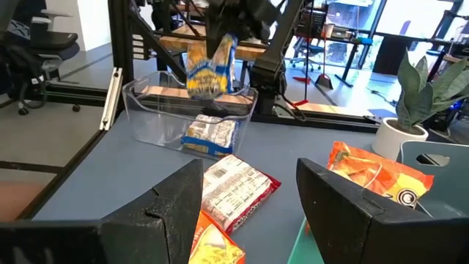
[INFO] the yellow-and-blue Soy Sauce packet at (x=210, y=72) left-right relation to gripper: Left.
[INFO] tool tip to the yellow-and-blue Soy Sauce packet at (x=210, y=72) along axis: 358 millimetres.
